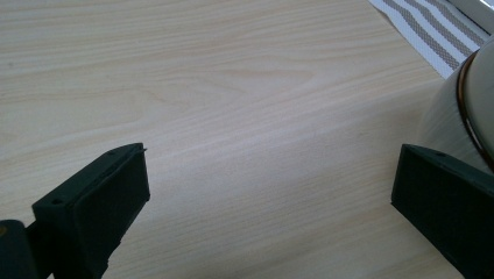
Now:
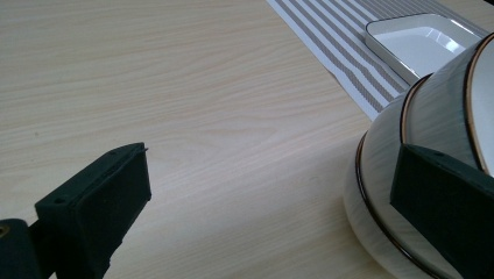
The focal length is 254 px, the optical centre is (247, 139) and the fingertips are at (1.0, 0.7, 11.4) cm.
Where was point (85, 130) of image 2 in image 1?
[72, 63]
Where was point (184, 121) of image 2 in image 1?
[197, 58]
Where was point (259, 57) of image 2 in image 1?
out of view
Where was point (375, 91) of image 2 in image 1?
[439, 35]
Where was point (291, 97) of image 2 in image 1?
[332, 37]
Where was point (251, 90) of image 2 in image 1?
[281, 26]
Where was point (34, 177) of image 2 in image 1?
[3, 114]
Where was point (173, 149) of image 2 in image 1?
[181, 90]
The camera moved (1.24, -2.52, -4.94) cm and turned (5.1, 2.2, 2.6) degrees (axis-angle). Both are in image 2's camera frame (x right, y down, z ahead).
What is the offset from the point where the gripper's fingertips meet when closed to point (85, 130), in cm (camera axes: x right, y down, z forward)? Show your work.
In image 1: (72, 63)
Lens distortion: small
Corrected for the turn = (72, 63) rotated by (-5.1, -2.2, -2.6) degrees = (58, 94)
Shift in y = 94 - 130 = -36 px
Pixels from centre = 94 - 139 = -45 px
Depth = (focal length × move down - pixels from centre × move ahead) / shift = (254 × (-2.52) - (-45) × (-4.94)) / (-36) = (-640.08 - 222.3) / (-36) = -862.38 / (-36) = 24.0 cm
Right of the camera ≈ -15.5 cm
Down from the camera ≈ -0.9 cm
From the fingertips = (right, down, depth) - fingertips = (-15.5, -0.9, 24.0) - (1.0, 0.7, 11.4) = (-16.5, -1.6, 12.6) cm
Between the fingers? no
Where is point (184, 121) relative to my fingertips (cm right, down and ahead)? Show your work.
In image 1: (197, 58)
Lens distortion: small
Corrected for the turn = (197, 58) rotated by (-5.1, -2.2, -2.6) degrees = (185, 84)
Shift in y = 84 - 121 = -37 px
Pixels from centre = 84 - 139 = -55 px
Depth = (focal length × move down - pixels from centre × move ahead) / shift = (254 × (-2.52) - (-55) × (-4.94)) / (-37) = (-640.08 - 271.7) / (-37) = -911.78 / (-37) = 24.6 cm
Right of the camera = (x - centre x) × depth / focal length = (184 - 247) × 24.6 / 254 = -6.1 cm
Down from the camera = (y - centre y) × depth / focal length = (121 - 139) × 24.6 / 254 = -1.7 cm
From the fingertips = (right, down, depth) - fingertips = (-6.1, -1.7, 24.6) - (1.0, 0.7, 11.4) = (-7.1, -2.4, 13.2) cm
Between the fingers? no
